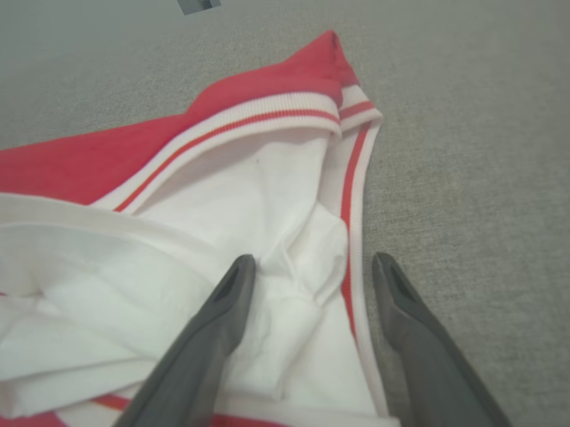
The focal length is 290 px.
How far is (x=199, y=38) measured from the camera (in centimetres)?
24.8

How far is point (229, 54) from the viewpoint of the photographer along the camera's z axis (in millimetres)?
212

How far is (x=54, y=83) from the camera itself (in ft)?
0.968

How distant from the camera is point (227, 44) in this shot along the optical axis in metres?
0.224

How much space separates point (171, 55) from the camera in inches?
9.47

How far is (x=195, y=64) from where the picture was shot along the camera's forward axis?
0.216 m

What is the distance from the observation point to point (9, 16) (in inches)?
24.42

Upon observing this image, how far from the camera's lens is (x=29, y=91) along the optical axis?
304 mm

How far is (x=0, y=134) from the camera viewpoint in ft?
0.845
